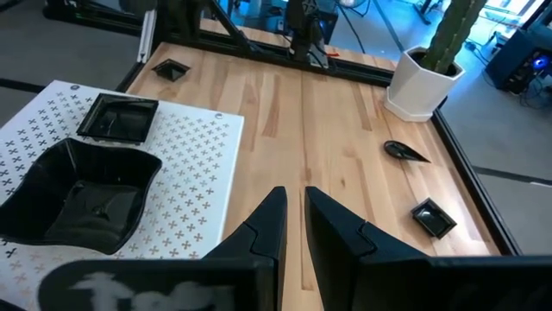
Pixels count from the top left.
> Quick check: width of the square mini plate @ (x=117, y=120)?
Around 2.5 inches, I'd say.
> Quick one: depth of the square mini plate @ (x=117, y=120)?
It's roughly 11.5 inches from the lens.
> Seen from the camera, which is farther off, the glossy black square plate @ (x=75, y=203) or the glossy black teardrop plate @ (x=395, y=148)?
It would be the glossy black teardrop plate.
